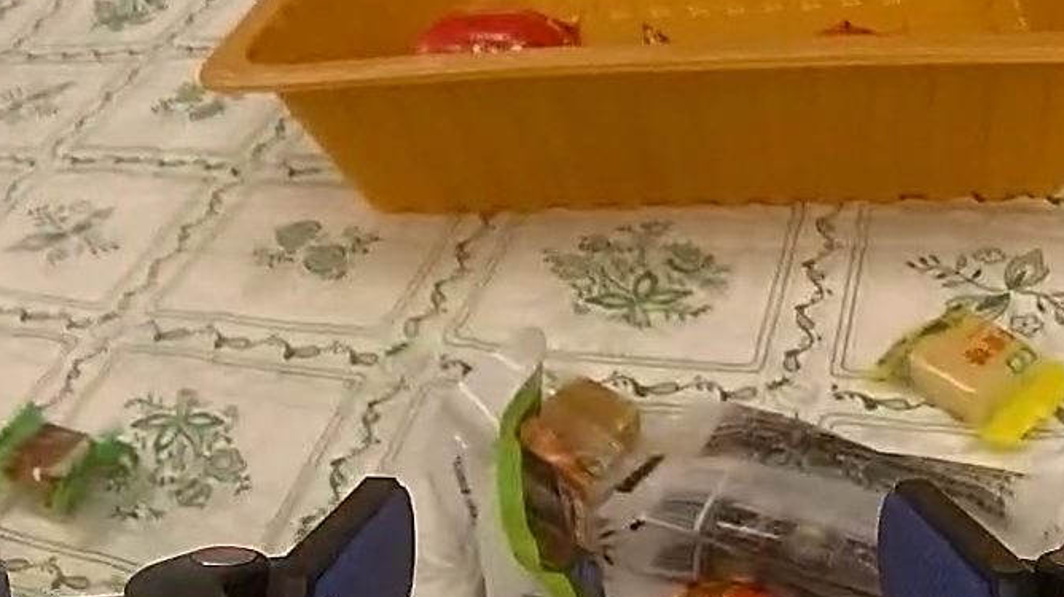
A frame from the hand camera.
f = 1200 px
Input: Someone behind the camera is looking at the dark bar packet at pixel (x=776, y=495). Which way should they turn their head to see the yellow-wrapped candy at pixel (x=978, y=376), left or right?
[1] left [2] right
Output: [2]
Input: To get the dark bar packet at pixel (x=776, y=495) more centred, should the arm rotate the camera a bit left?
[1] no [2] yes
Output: [1]
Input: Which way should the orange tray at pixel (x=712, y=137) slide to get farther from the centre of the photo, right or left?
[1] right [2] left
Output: [1]
